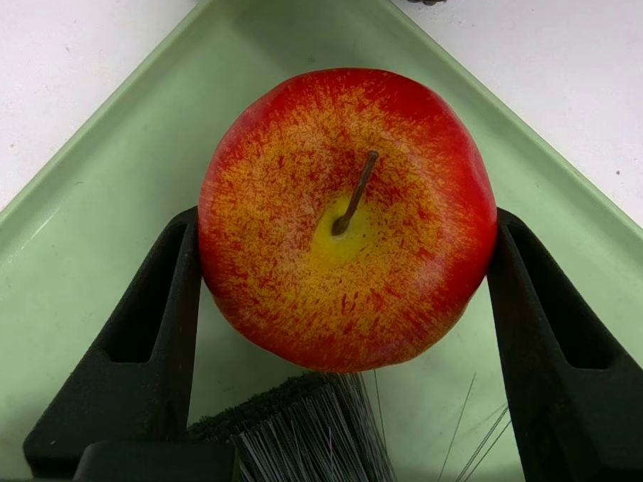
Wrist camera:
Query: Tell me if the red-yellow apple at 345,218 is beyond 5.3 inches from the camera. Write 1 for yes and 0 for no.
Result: 0
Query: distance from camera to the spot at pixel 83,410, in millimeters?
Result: ~67 millimeters
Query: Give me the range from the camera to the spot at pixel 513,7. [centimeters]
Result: ~18.1 centimeters
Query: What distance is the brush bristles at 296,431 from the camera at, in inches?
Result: ~5.3 inches
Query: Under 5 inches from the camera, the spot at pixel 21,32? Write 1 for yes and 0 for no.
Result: 0
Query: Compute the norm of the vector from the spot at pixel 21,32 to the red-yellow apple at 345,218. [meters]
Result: ~0.156 meters
